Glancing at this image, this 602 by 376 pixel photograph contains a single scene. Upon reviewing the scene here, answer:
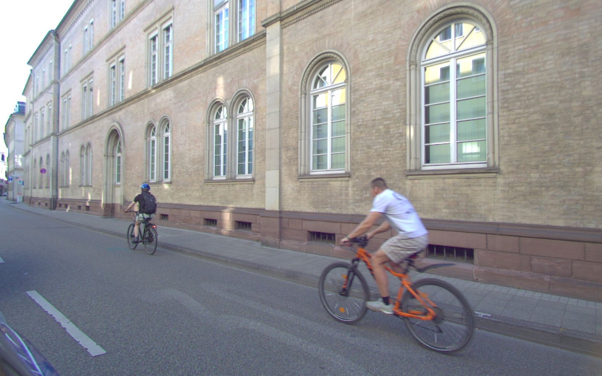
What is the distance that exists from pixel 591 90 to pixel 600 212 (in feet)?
5.27

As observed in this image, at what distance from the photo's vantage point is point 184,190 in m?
13.0

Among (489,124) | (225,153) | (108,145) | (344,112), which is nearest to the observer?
(489,124)

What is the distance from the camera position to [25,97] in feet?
140

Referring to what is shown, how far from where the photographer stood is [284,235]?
28.3ft

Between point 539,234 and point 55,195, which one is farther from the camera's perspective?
point 55,195

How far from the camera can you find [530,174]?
5.15 metres

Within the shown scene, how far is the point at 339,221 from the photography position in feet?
24.4

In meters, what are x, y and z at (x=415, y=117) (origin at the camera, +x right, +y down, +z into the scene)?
(2.16, -1.29, 6.42)

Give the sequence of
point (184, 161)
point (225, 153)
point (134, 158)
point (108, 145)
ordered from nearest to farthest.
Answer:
1. point (225, 153)
2. point (184, 161)
3. point (134, 158)
4. point (108, 145)

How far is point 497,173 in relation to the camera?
5429mm

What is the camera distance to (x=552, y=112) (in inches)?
195

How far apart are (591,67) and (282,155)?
614cm

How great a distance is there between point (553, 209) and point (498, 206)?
27.8 inches

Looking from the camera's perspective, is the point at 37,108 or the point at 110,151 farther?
the point at 37,108

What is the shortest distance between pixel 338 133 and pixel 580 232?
5116mm

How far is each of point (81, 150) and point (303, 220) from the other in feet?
69.6

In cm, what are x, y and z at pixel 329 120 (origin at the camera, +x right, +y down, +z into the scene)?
(66, -154, 807)

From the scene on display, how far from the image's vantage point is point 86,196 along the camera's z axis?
2177 centimetres

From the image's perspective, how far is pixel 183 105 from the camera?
13.2 meters

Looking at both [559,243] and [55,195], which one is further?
[55,195]

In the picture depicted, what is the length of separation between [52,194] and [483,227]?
106 ft

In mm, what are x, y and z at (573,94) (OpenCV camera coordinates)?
(3819, -1273, 4800)
